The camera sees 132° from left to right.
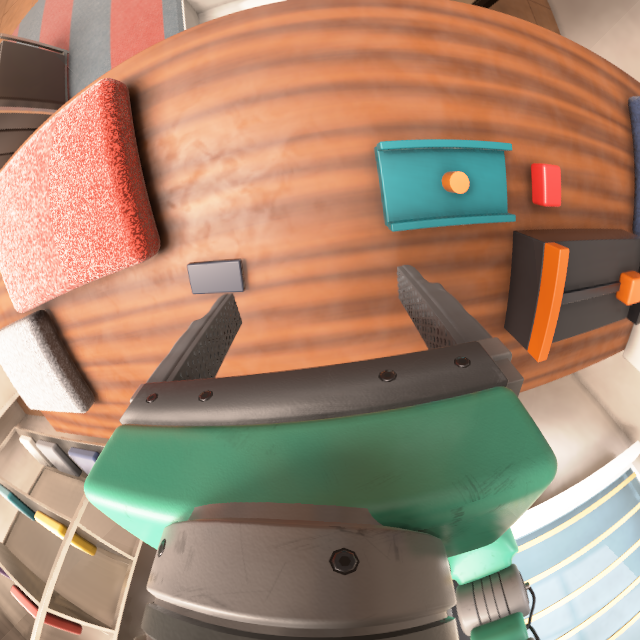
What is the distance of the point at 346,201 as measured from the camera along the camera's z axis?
28.4cm

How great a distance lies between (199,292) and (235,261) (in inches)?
2.51

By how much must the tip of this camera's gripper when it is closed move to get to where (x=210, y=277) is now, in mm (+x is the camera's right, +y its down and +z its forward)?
(-128, -34, 127)

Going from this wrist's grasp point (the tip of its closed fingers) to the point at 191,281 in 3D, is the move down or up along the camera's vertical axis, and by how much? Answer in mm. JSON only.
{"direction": "up", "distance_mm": 30}

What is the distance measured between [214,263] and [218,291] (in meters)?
0.04

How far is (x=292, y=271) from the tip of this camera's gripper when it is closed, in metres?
0.14

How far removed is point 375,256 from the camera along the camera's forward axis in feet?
1.03

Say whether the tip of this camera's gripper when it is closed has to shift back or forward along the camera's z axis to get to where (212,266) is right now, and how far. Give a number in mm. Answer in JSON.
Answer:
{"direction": "forward", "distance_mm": 120}

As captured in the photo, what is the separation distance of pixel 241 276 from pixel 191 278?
65 millimetres

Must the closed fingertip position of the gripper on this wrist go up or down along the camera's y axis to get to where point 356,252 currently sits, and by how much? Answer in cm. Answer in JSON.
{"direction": "up", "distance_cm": 6.1}

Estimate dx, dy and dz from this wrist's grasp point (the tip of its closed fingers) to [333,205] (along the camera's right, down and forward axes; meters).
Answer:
(0.017, -0.108, 0.101)

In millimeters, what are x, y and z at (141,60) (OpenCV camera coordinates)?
(-219, -318, 181)

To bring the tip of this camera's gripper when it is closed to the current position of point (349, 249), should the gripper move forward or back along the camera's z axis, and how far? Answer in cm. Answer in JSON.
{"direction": "forward", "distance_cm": 12.5}

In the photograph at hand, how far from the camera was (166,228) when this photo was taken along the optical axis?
291mm

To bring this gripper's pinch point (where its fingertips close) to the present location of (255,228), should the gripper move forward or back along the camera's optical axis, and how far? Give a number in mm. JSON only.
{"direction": "forward", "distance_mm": 111}

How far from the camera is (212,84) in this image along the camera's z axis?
21.3cm

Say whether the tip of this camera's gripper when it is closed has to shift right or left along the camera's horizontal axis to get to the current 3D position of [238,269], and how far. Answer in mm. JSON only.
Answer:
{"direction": "left", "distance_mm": 91}

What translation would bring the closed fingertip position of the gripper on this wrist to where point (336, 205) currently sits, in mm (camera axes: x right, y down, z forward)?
(21, -108, 101)

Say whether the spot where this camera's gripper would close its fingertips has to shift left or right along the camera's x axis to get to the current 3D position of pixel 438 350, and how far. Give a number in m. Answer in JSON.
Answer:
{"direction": "right", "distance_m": 0.036}

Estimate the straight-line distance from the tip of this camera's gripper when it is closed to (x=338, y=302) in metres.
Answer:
0.16
